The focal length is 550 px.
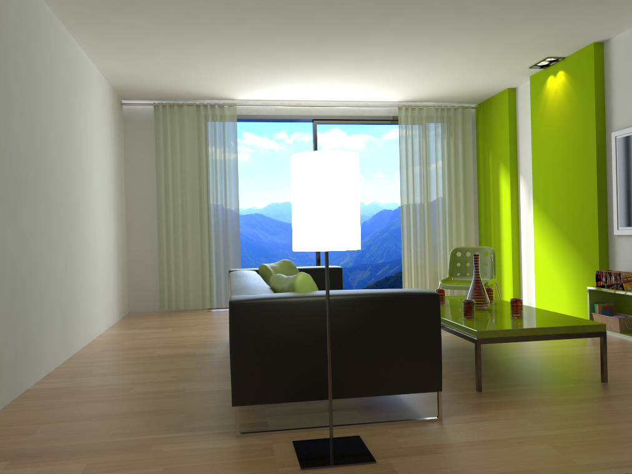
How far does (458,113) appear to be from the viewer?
745 cm

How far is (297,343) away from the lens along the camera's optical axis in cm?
254

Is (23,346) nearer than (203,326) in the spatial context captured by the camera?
Yes

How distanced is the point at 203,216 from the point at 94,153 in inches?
71.4

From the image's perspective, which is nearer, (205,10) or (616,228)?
(205,10)

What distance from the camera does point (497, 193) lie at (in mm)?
7060

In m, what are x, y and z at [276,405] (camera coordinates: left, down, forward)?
(0.21, 0.91, 2.98)

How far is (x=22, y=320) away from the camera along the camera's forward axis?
338 cm

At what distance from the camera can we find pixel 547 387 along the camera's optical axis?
319cm

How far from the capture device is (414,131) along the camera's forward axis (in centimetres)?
736

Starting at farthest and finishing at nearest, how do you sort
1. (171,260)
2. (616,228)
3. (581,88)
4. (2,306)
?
(171,260)
(581,88)
(616,228)
(2,306)

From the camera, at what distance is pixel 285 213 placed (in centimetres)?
1343

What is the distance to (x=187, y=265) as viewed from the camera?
6885 mm

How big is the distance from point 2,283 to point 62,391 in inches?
29.9

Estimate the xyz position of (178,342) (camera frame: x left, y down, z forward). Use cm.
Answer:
(121, 93, 486)

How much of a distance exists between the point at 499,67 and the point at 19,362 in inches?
204

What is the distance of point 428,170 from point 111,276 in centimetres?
415

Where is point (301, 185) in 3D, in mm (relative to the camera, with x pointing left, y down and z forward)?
(56, -207, 2215)

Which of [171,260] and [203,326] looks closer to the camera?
[203,326]

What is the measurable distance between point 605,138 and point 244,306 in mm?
4209

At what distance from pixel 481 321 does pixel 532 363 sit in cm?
62

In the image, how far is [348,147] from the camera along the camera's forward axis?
13542mm

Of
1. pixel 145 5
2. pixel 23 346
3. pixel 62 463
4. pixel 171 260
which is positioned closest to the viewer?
pixel 62 463
